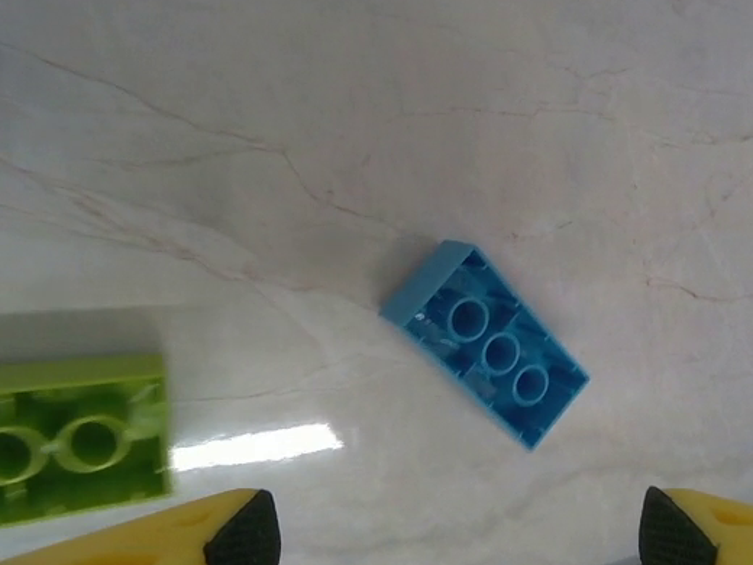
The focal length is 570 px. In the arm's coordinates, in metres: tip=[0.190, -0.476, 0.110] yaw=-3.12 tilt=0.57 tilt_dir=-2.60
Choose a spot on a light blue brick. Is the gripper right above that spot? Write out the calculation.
Light blue brick: at (487, 341)
Where the gripper would land: (312, 377)
Offset right in the image ~ 0.044 m
Offset up in the image ~ 0.011 m
Image right, in the arm's axes = (cos(yaw), sin(yaw)) = (cos(-3.12), sin(-3.12)) = (-1.000, -0.022)
Image up, in the arm's axes = (-sin(yaw), cos(yaw)) = (0.022, -1.000)
Move = offset right * image right + offset up * image up = 0.044 * (-1.000, -0.022) + 0.011 * (0.022, -1.000) = (-0.044, -0.012) m
Goal = tip + move = (0.190, -0.476) + (-0.044, -0.012) = (0.146, -0.488) m
Distance to move = sqrt((-0.044)**2 + (-0.012)**2) = 0.046 m
Lined up (within 0.02 m)? 0.046 >= 0.02, so no
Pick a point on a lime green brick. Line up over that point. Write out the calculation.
Lime green brick: at (80, 435)
Where the gripper would land: (312, 377)
Offset right in the image ~ -0.058 m
Offset up in the image ~ -0.001 m
Image right, in the arm's axes = (cos(yaw), sin(yaw)) = (cos(-3.12), sin(-3.12)) = (-1.000, -0.022)
Image up, in the arm's axes = (-sin(yaw), cos(yaw)) = (0.022, -1.000)
Move = offset right * image right + offset up * image up = -0.058 * (-1.000, -0.022) + (-0.001) * (0.022, -1.000) = (0.058, 0.002) m
Goal = tip + move = (0.190, -0.476) + (0.058, 0.002) = (0.248, -0.474) m
Distance to move = sqrt(0.058**2 + 0.002**2) = 0.058 m
Lined up before the move (within 0.02 m)? 0.058 >= 0.02, so no
